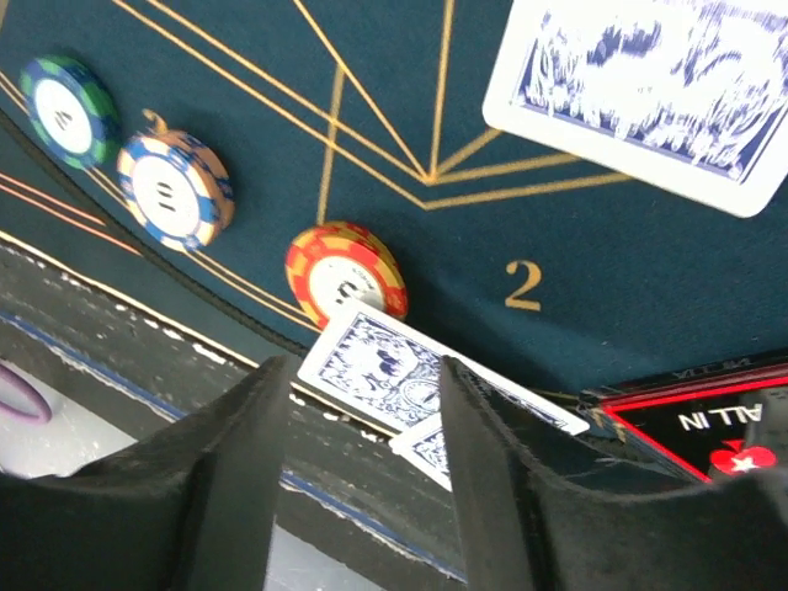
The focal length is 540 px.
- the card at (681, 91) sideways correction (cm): 6.6 to the right
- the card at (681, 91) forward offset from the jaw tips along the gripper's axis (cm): 2.2
